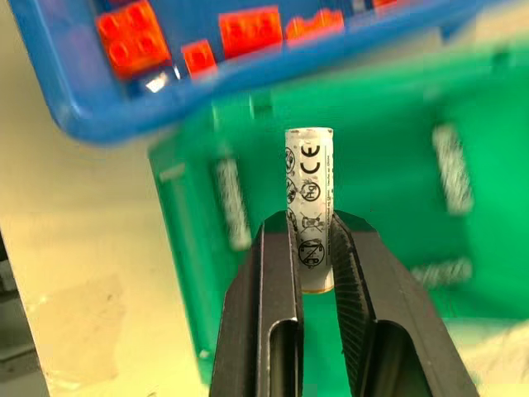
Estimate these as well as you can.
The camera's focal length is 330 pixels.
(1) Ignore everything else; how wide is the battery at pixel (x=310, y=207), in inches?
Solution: 0.5 in
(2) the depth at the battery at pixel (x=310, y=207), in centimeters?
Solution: It's 9.3 cm away.
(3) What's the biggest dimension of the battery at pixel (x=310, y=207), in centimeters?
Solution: It's about 4.8 cm long.
